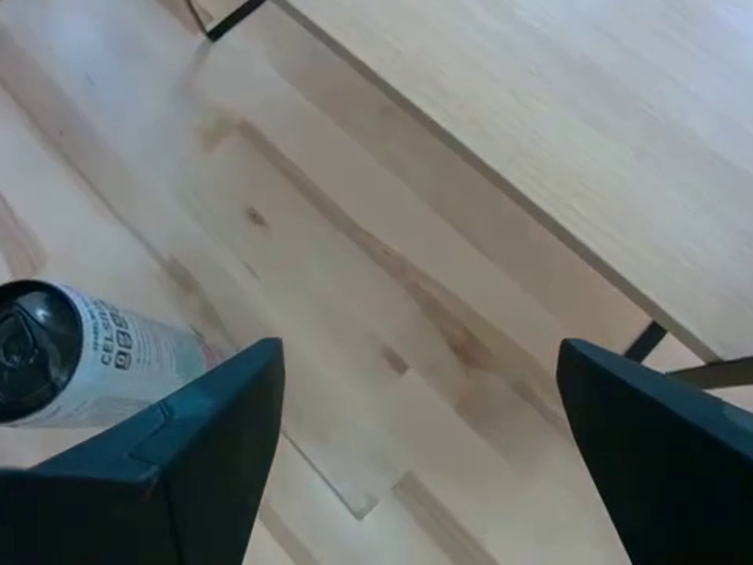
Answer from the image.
Prompt: Please estimate the fingertips' distance from the can at column 60, row 361. I need it in cm. Leave out the unit.
Response: 15.4

Prompt: Please estimate the fingertips' distance from the dark lid. I need it in cm. Leave out the unit.
Response: 17.2

